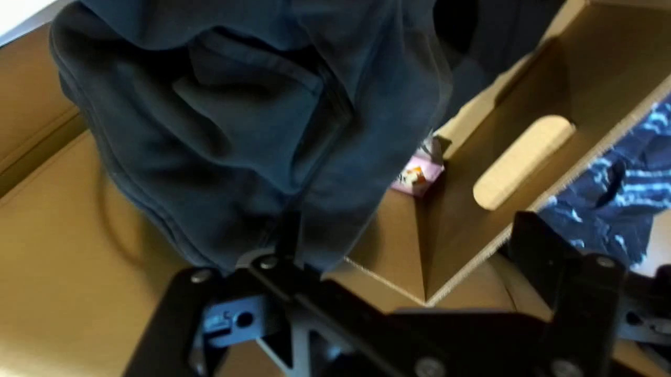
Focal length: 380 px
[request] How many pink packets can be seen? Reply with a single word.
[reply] One
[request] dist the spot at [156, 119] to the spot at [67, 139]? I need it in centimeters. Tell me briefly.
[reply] Just about 16 cm.
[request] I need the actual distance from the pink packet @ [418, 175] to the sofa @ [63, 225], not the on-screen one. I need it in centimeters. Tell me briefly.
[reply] About 40 cm.
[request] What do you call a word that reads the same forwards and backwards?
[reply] A palindrome
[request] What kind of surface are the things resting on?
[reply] A tan, leather-like seat
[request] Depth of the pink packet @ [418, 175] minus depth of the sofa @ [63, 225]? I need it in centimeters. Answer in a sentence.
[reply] The pink packet @ [418, 175] is farther by 23 cm.
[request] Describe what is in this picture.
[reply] A dark blue cloth lies bunched up beside and partly over an open cardboard box, which has a small pink packet in it. A patterned navy and white cloth is on the right, and everything rests on a tan, leather-like surface. Black gripper parts show along the bottom.
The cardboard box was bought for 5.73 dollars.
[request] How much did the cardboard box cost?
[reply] The cardboard box cost 5.73 dollars.
